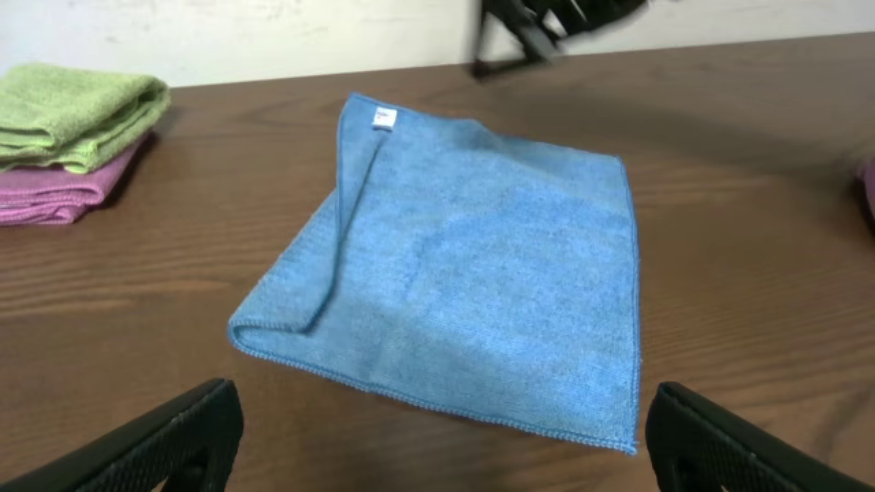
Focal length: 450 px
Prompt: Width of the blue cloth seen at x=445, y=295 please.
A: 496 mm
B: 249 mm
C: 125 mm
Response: B

